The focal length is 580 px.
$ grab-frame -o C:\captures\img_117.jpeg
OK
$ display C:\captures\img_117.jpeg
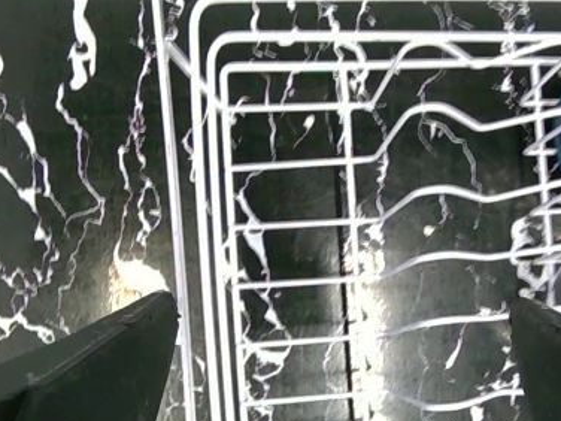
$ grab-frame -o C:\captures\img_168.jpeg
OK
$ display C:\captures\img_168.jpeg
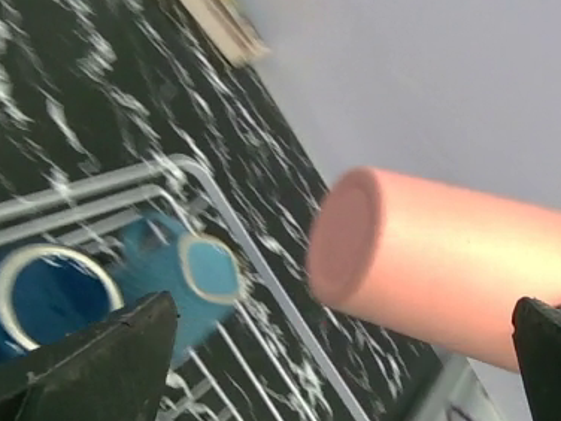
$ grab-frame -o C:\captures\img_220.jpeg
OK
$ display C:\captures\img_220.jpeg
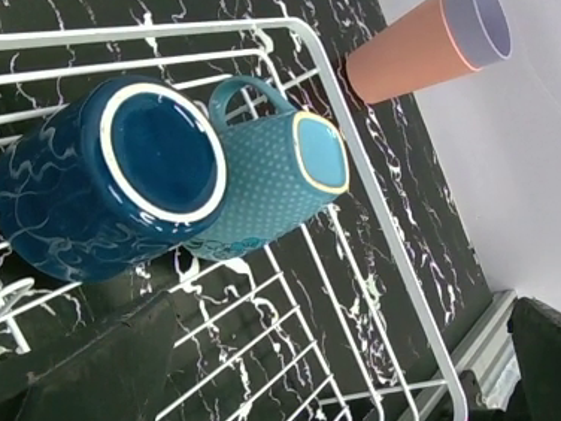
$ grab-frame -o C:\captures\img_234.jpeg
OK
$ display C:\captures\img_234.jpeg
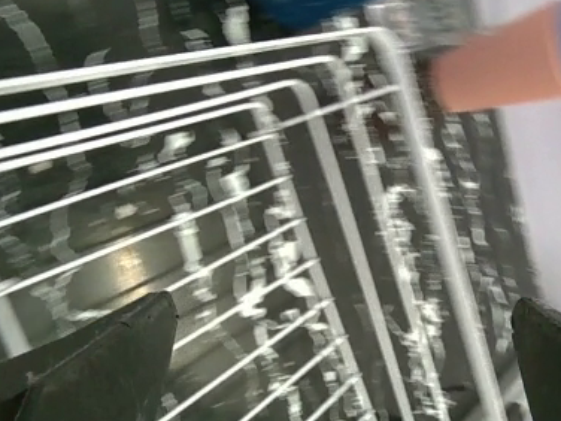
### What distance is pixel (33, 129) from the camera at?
About 30.4 centimetres.

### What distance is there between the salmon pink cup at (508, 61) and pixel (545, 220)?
About 31.5 centimetres.

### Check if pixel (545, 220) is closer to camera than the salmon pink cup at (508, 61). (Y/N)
N.

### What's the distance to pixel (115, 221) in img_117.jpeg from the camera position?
About 31.7 centimetres.

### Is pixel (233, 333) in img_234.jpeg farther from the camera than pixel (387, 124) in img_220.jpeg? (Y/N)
N.

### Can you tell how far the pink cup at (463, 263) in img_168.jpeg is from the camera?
About 22.9 centimetres.

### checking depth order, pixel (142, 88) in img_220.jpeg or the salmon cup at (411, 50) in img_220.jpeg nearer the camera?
Pixel (142, 88) in img_220.jpeg.

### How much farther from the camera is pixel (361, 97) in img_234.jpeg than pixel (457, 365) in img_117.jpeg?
16.9 centimetres.

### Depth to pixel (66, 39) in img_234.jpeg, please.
About 32.2 centimetres.

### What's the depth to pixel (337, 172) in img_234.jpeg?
About 45.9 centimetres.

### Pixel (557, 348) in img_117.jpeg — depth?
About 11.2 centimetres.

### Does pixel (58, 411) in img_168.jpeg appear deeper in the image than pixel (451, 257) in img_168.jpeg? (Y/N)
N.

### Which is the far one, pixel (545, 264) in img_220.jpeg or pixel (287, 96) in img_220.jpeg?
Pixel (545, 264) in img_220.jpeg.

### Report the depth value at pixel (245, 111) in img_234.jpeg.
About 40.0 centimetres.

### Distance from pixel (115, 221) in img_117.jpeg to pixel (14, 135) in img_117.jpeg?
About 6.7 centimetres.

